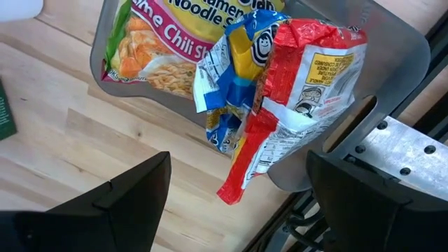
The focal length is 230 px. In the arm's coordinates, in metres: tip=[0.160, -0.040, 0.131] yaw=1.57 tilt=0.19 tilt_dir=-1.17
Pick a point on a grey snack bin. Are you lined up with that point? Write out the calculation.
Grey snack bin: pixel (397, 58)
Spot straight below the gripper: (248, 138)
Error right in the image ~ 0.123 m
Error up in the image ~ 0.033 m
Image right, in the arm's axes = (cos(yaw), sin(yaw)) = (cos(1.57), sin(1.57)) = (0.001, 1.000)
Image up, in the arm's axes = (-sin(yaw), cos(yaw)) = (-1.000, 0.001)
Move = error right * image right + error up * image up = 0.123 * (0.001, 1.000) + 0.033 * (-1.000, 0.001) = (-0.033, 0.123) m
Target = tip + move = (0.160, -0.040) + (-0.033, 0.123) = (0.127, 0.083) m
Length of the move = sqrt((-0.033)**2 + 0.123**2) = 0.127 m
Lined up (within 0.02 m)? 0.127 >= 0.02, so no
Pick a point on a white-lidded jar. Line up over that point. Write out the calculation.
White-lidded jar: pixel (15, 13)
Spot straight below the gripper: (248, 138)
Error right in the image ~ -0.217 m
Error up in the image ~ 0.068 m
Image right, in the arm's axes = (cos(yaw), sin(yaw)) = (cos(1.57), sin(1.57)) = (0.001, 1.000)
Image up, in the arm's axes = (-sin(yaw), cos(yaw)) = (-1.000, 0.001)
Move = error right * image right + error up * image up = -0.217 * (0.001, 1.000) + 0.068 * (-1.000, 0.001) = (-0.068, -0.217) m
Target = tip + move = (0.160, -0.040) + (-0.068, -0.217) = (0.092, -0.257) m
Length of the move = sqrt((-0.068)**2 + (-0.217)**2) = 0.227 m
Already lined up (within 0.02 m)? 0.227 >= 0.02, so no
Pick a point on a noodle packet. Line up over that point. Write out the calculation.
Noodle packet: pixel (306, 81)
Spot straight below the gripper: (248, 138)
Error right in the image ~ 0.026 m
Error up in the image ~ 0.037 m
Image right, in the arm's axes = (cos(yaw), sin(yaw)) = (cos(1.57), sin(1.57)) = (0.001, 1.000)
Image up, in the arm's axes = (-sin(yaw), cos(yaw)) = (-1.000, 0.001)
Move = error right * image right + error up * image up = 0.026 * (0.001, 1.000) + 0.037 * (-1.000, 0.001) = (-0.037, 0.026) m
Target = tip + move = (0.160, -0.040) + (-0.037, 0.026) = (0.123, -0.014) m
Length of the move = sqrt((-0.037)**2 + 0.026**2) = 0.045 m
Already lined up (within 0.02 m)? 0.045 >= 0.02, so no
